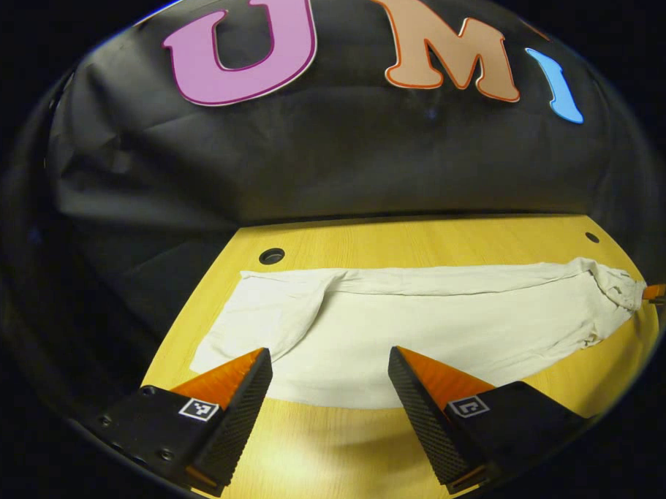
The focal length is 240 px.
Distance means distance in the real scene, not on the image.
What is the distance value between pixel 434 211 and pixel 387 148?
0.663 ft

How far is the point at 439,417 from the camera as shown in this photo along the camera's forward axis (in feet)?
0.208

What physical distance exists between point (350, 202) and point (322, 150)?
0.446 feet

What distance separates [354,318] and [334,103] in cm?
37.3

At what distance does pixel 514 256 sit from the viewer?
13.53 inches

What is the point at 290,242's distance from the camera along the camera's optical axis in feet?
1.616

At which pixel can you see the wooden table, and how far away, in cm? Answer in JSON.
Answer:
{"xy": [373, 238], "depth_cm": 45.7}

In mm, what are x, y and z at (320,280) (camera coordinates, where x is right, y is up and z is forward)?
(-19, -54, 361)

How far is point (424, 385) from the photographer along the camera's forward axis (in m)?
0.092

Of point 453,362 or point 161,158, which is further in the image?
point 161,158

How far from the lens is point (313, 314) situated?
0.963 ft

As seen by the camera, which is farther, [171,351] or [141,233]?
[141,233]

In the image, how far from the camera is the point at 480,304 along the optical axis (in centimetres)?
27.1

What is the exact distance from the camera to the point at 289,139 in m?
0.367

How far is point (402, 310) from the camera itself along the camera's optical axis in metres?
0.291

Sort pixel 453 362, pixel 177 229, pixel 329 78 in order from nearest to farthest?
pixel 453 362, pixel 329 78, pixel 177 229

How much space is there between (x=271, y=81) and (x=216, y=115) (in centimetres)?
12.1

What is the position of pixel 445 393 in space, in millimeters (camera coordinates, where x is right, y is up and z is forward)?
(54, -77, 81)
